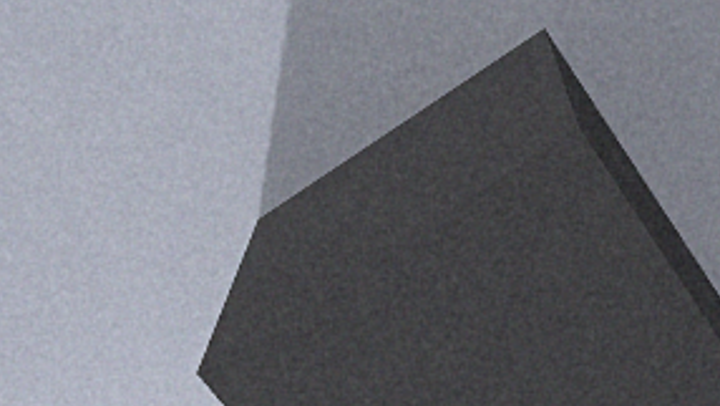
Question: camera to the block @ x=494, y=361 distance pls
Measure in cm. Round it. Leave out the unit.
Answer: 16

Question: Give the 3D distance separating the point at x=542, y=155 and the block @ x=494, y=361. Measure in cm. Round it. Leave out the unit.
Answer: 3

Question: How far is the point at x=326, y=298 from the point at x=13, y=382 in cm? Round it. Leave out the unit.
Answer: 9

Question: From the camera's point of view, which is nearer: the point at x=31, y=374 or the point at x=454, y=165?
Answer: point at x=454, y=165

